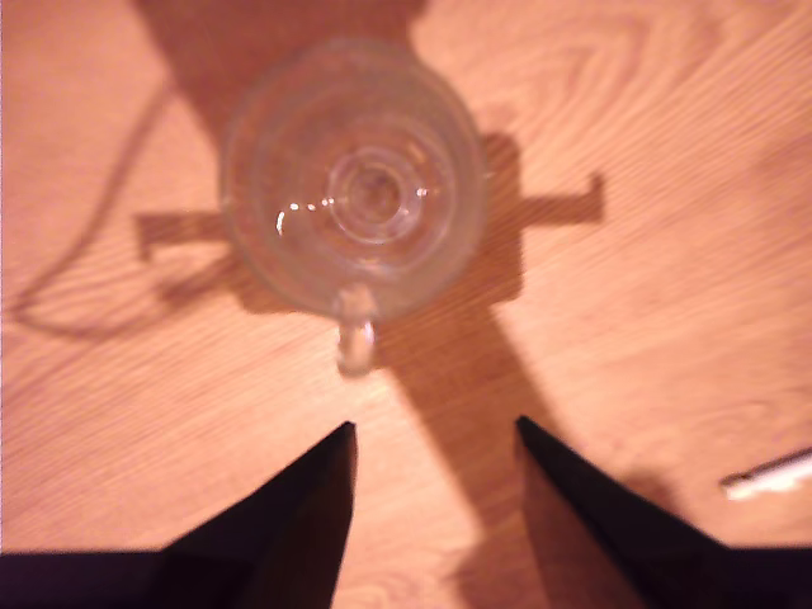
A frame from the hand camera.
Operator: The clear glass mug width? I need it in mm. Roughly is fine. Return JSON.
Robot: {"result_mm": 113}
